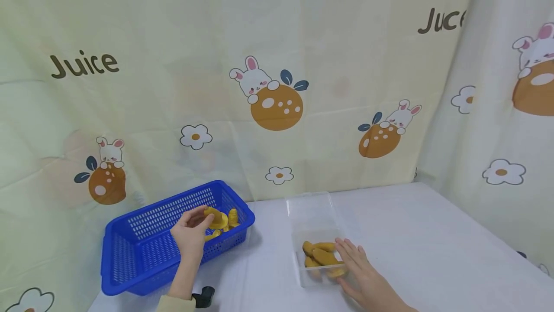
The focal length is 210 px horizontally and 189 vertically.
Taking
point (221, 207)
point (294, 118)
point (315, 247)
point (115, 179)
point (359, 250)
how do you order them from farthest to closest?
point (221, 207) > point (115, 179) > point (294, 118) > point (315, 247) > point (359, 250)

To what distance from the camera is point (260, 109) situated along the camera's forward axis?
0.544m

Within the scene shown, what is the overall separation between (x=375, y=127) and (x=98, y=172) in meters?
0.773

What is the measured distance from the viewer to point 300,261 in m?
0.528

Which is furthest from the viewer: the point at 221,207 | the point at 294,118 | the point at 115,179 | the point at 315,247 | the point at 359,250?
the point at 221,207

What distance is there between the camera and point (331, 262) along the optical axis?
48.2 centimetres

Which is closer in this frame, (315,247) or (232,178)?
(315,247)

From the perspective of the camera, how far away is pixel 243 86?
0.512m

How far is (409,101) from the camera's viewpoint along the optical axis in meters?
0.581

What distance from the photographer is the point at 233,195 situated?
0.651m

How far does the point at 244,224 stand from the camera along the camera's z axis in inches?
21.56

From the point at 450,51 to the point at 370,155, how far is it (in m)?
0.352

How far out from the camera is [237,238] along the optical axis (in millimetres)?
566

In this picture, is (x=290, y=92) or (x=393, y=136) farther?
(x=393, y=136)

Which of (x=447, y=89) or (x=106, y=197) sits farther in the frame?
(x=447, y=89)

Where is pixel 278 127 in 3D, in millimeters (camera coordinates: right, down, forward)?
(29, -87, 579)

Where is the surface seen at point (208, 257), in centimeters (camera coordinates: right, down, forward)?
(-15.1, 28.5, 53.9)

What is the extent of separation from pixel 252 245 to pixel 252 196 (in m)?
0.201

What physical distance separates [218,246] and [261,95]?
1.416ft

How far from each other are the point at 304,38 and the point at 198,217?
0.504m

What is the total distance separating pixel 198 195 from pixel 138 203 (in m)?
0.201

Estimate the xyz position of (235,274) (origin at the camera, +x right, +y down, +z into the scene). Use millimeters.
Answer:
(-79, 321, 521)

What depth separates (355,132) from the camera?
0.617m
